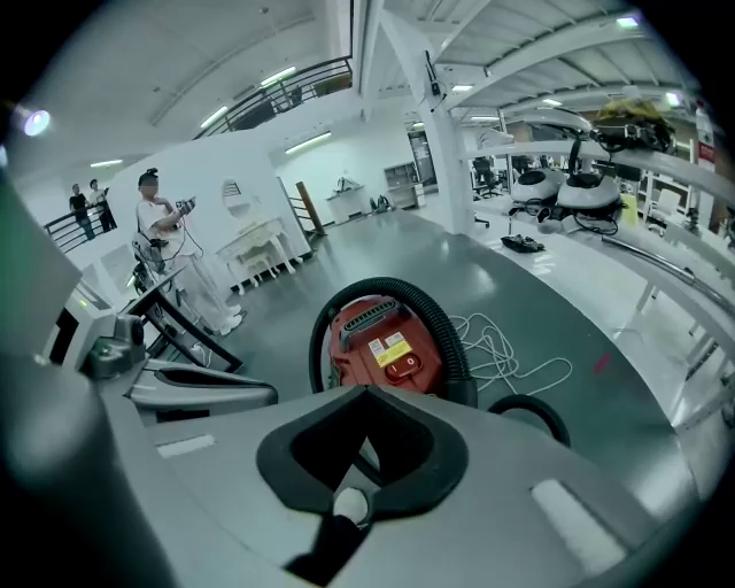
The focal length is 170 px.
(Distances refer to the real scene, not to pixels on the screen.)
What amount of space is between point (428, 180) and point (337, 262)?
5.027m

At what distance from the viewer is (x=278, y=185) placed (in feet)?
6.485

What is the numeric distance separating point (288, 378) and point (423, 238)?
5.643 feet

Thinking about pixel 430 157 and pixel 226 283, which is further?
pixel 430 157

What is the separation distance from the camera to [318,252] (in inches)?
104.12

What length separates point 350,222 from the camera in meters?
3.837

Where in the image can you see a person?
(160, 224)

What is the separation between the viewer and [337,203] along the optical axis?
155.69 inches

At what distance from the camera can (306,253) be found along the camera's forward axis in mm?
2494

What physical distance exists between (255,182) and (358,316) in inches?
105.99

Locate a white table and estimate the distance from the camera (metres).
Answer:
[256,242], 1.920 metres

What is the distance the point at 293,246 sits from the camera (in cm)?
237.8

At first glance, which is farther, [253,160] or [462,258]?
[253,160]

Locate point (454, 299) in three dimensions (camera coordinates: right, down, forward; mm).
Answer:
(477, 4, 902)

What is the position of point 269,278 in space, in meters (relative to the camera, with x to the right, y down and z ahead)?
(-1.540, -0.314, 2.494)

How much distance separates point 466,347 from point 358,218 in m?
3.945

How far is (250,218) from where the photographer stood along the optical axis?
6.670 feet

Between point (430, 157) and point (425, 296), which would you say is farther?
point (430, 157)

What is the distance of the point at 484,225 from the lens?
2201 millimetres
